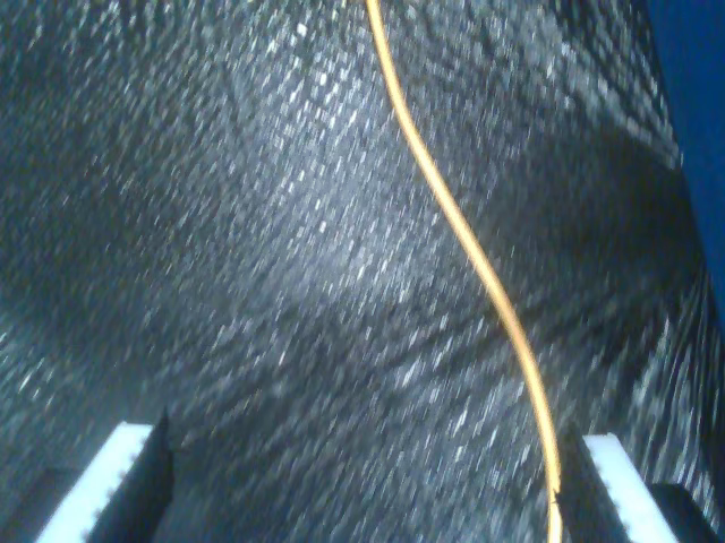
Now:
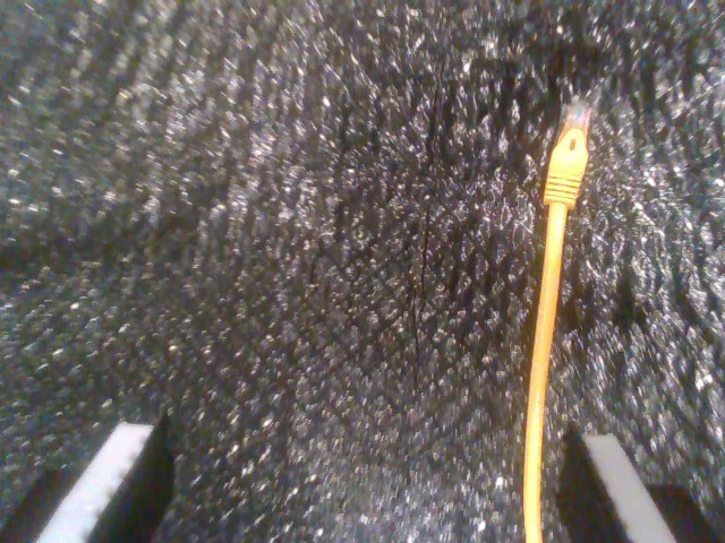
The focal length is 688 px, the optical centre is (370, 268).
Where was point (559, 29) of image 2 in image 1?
out of view
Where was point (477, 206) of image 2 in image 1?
out of view
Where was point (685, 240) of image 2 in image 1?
out of view
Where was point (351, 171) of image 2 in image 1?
out of view
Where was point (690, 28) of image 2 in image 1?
out of view
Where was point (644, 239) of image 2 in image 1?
out of view
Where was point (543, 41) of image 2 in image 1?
out of view
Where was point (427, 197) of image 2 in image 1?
out of view
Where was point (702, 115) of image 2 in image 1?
out of view
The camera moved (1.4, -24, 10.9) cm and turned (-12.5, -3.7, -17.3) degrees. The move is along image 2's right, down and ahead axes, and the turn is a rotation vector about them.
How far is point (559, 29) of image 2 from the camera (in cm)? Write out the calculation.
In image 1: out of view, so can't triangulate
Depth by eye ≈ 24.9 cm
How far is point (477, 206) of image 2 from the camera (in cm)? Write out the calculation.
In image 1: out of view, so can't triangulate
Depth by eye ≈ 25.3 cm
